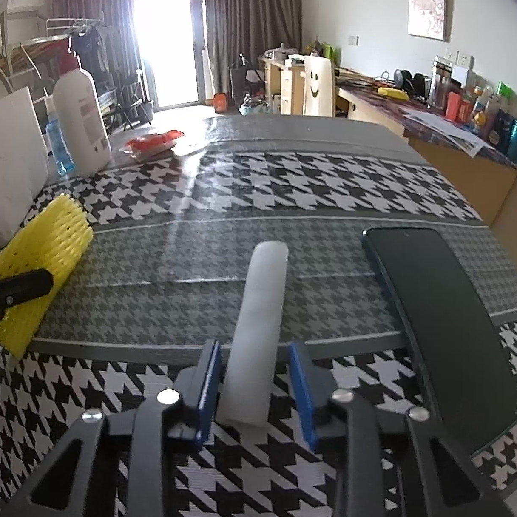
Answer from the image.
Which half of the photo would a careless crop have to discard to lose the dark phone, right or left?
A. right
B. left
A.
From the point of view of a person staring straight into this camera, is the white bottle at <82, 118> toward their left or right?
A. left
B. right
B.
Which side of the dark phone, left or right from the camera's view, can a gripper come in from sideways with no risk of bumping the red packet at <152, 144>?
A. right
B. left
A.
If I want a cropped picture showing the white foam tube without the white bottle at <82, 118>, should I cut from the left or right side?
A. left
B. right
A.
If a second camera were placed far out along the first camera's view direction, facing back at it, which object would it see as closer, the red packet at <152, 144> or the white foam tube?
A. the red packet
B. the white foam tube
A.
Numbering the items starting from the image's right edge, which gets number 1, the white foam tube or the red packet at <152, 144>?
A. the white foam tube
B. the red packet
A.
